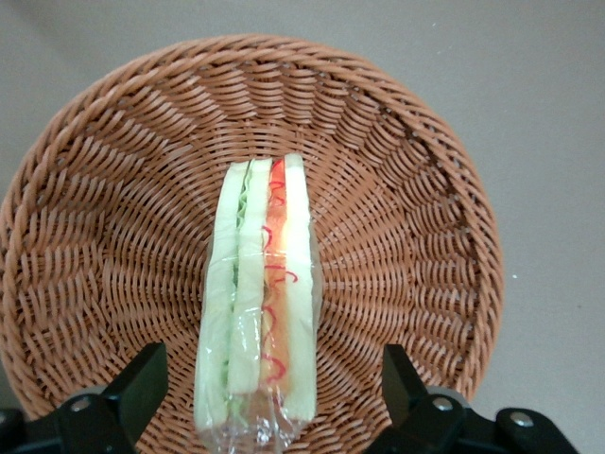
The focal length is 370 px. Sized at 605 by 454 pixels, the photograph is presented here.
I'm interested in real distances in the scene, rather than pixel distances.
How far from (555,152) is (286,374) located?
257mm

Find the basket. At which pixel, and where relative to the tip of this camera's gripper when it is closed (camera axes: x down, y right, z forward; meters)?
[103,227], offset (-0.055, -0.121, 0.078)

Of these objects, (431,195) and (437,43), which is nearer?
(431,195)

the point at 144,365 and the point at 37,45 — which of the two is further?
the point at 37,45

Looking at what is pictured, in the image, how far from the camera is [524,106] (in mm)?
265

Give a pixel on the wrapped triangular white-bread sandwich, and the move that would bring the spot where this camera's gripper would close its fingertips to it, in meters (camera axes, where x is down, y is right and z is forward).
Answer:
(261, 304), offset (-0.021, -0.007, -0.003)

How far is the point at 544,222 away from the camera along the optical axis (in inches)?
10.87

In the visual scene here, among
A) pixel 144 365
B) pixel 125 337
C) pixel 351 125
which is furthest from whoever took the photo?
pixel 125 337

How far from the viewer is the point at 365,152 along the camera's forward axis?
242 mm

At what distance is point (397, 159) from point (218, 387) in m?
0.165

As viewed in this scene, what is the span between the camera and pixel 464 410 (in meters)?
0.102

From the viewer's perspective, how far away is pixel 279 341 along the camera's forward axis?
6.00 inches

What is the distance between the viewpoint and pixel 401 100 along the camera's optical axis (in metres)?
0.204

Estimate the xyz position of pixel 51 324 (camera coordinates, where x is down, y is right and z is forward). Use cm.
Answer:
(5.6, -15.4, 22.1)

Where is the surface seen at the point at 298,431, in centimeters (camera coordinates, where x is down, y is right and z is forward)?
(7.8, -0.3, 14.2)

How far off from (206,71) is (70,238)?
0.132 m

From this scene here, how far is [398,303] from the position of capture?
0.848 feet

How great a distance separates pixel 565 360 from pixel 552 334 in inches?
1.01

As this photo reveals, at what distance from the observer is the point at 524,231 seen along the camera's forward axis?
0.904 feet
